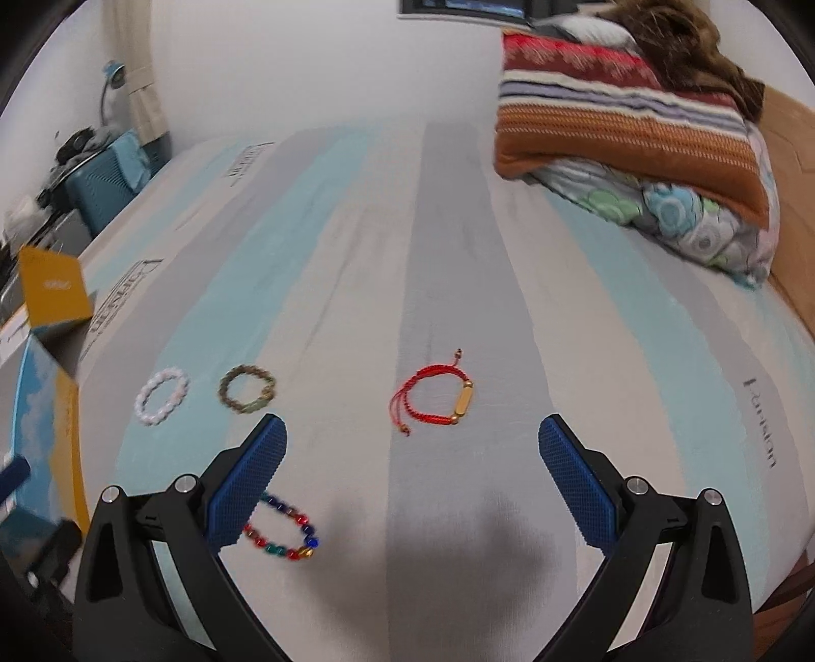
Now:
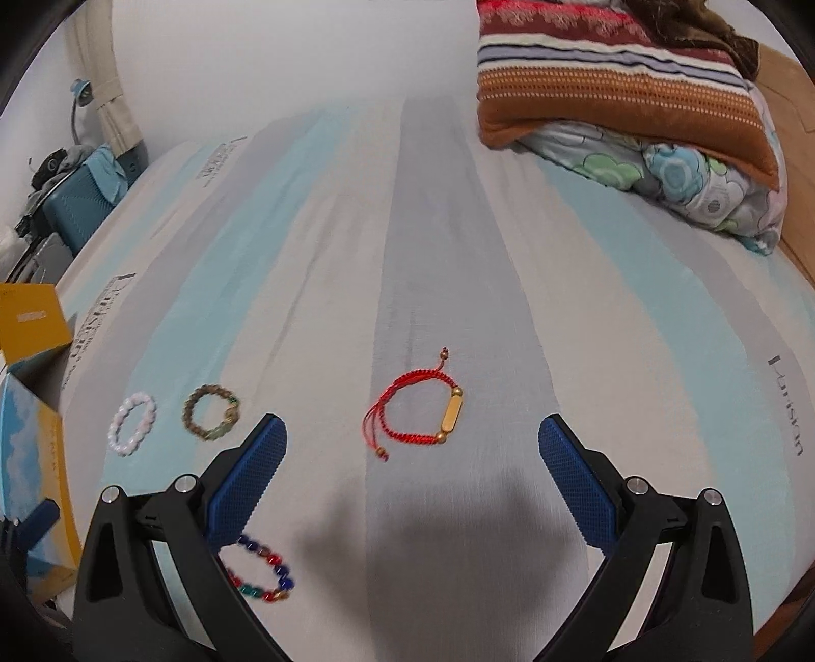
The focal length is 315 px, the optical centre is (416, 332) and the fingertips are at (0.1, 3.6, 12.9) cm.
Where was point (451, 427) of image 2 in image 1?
[463, 412]
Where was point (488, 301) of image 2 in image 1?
[496, 314]
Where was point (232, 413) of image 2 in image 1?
[269, 390]
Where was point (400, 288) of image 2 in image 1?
[421, 297]
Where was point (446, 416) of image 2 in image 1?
[459, 403]
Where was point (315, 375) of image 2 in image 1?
[347, 364]
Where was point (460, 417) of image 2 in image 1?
[470, 405]
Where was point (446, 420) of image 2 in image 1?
[459, 406]
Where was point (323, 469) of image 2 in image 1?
[352, 441]
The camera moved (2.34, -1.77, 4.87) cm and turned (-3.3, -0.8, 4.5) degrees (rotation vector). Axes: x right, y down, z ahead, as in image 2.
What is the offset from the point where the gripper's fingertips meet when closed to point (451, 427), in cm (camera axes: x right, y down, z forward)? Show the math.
Match in image 1: (463, 412)
Lens distortion: small
With the camera's turn undone = (463, 412) rotated by (3.3, 0.8, -4.5) degrees = (472, 389)
Parallax in y = 389 - 427 = -38 px
Pixels from centre = 389 - 332 = 57 px
Depth = (focal length * move down - pixels from centre * move ahead) / parallax = (315 * (-1.77) - 57 * 4.87) / (-38) = (-557.55 - 277.59) / (-38) = -835.14 / (-38) = 22.0 cm
Right of the camera ≈ 2.5 cm
Down from the camera ≈ 6.9 cm
Offset = (right, down, depth) - fingertips = (2.5, 6.9, 22.0) - (0.1, 3.6, 12.9) = (2.4, 3.3, 9.1) cm
Would closing now pinch that exact spot? no
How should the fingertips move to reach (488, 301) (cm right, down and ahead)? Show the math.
Match in image 1: (496, 314)
Lens distortion: small
With the camera's turn undone = (496, 314) rotated by (3.3, 0.8, -4.5) degrees = (499, 289)
Parallax in y = 289 - 301 = -12 px
Pixels from centre = 289 - 332 = -43 px
Depth = (focal length * move down - pixels from centre * move ahead) / parallax = (315 * (-1.77) - (-43) * 4.87) / (-12) = (-557.55 - (-209.41)) / (-12) = -348.14 / (-12) = 29.0 cm
Right of the camera ≈ 6.8 cm
Down from the camera ≈ -2.9 cm
Offset = (right, down, depth) - fingertips = (6.8, -2.9, 29.0) - (0.1, 3.6, 12.9) = (6.7, -6.5, 16.1) cm
Would closing now pinch that exact spot? no
